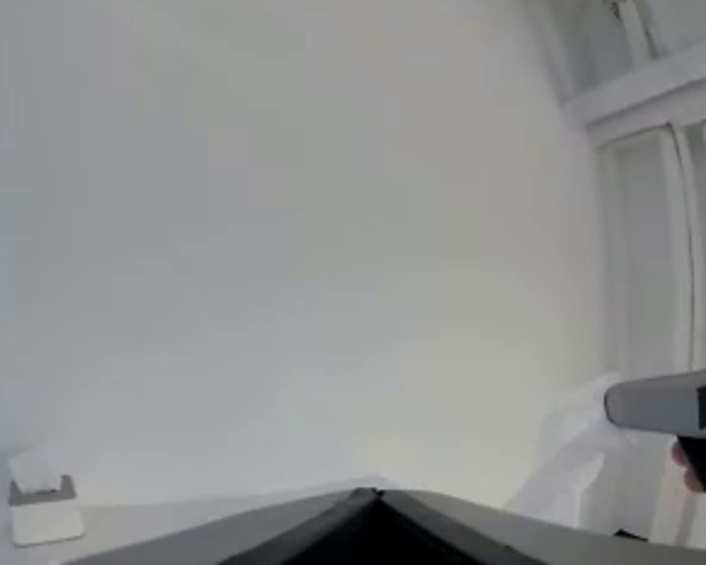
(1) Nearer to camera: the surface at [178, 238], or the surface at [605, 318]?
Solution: The surface at [178, 238]
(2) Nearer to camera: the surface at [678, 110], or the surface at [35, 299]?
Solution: The surface at [35, 299]
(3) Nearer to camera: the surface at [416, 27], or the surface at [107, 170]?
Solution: The surface at [107, 170]
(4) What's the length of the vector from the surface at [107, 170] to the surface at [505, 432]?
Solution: 123.3 centimetres
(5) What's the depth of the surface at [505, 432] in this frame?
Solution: 102.3 centimetres
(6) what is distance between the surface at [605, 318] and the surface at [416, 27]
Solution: 134.7 centimetres
